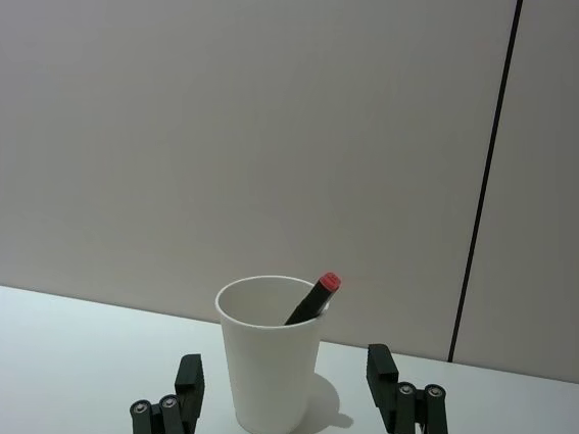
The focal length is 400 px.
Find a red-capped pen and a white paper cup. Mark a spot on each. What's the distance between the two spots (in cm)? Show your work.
Red-capped pen: pixel (312, 298), depth ≈ 27.2 cm
White paper cup: pixel (269, 356), depth ≈ 27.4 cm
Difference in the image plane ≈ 5.0 cm
Depth difference = 27.4 − 27.2 = 0.2 cm
Straight-line distance = √(difference in the image plane² + depth difference²) = √(5.0² + 0.2²) = 5.0 cm
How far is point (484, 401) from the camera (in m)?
0.348
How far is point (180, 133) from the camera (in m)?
0.411
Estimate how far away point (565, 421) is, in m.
0.328
